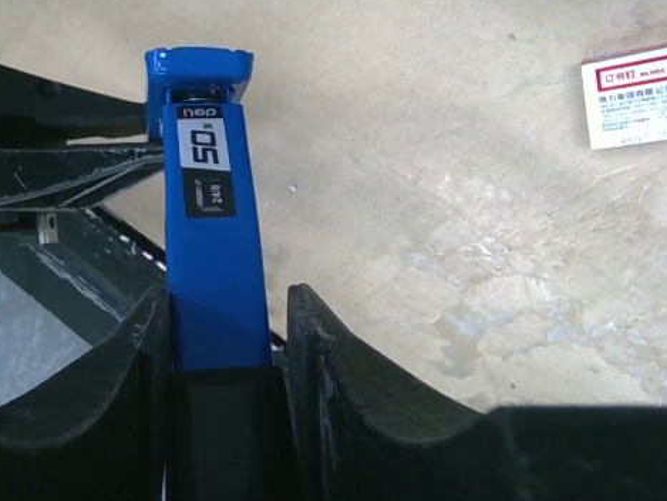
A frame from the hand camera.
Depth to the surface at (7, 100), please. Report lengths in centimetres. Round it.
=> About 21 centimetres.
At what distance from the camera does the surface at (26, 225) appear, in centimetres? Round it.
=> About 27 centimetres.
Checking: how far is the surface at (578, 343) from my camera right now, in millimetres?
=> About 339 millimetres.
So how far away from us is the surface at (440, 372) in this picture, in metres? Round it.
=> About 0.38 metres.
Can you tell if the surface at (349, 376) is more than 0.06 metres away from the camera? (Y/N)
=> Y.
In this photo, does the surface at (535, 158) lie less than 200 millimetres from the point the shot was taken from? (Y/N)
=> N.
